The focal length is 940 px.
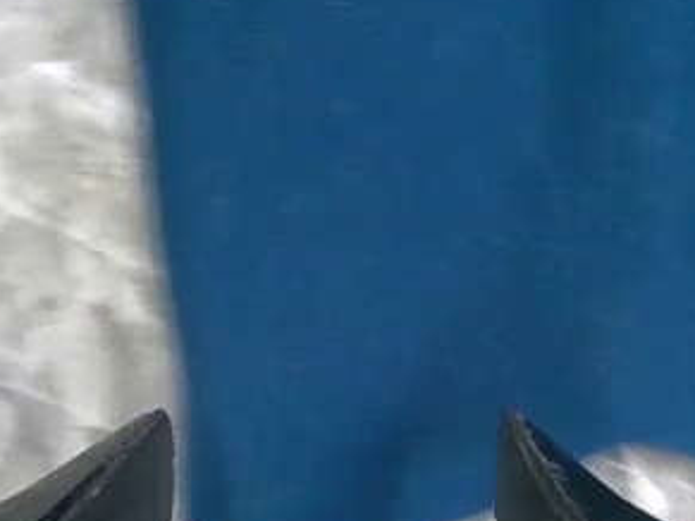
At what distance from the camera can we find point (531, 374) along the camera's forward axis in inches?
8.08

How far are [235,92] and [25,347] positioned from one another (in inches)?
2.80

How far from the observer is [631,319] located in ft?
0.684

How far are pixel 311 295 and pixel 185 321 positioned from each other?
2.6cm

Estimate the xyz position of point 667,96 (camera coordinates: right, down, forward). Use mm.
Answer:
(70, -35, 206)

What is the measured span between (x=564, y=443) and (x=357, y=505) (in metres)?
0.050

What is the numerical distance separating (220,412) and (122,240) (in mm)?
44

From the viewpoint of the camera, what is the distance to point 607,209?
0.204 m

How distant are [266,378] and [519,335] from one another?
56mm

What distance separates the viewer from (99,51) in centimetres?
20.1

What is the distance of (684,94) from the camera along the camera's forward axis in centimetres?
20.7

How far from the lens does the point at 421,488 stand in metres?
0.200

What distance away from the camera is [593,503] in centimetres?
10.3

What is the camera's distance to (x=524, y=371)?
0.205 metres

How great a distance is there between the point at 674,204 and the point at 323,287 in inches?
3.13

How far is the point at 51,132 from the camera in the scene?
200 mm

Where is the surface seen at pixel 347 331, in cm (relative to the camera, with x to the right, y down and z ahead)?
(0.0, 1.5, 19.6)

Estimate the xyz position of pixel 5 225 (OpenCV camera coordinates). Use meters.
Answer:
(-0.072, -0.007, 0.200)
